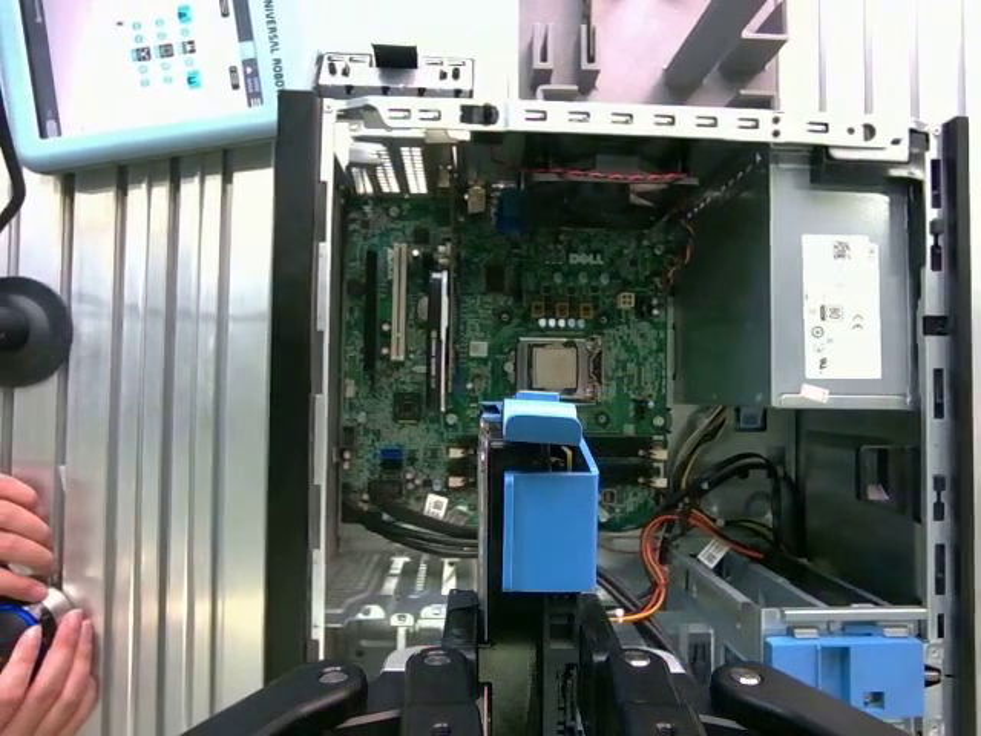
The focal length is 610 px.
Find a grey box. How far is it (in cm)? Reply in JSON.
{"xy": [741, 341], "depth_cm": 35.8}
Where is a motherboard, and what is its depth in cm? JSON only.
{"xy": [471, 307], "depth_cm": 45.5}
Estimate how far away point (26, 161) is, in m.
0.439
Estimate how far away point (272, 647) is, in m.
0.289
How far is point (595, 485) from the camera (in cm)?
12.4
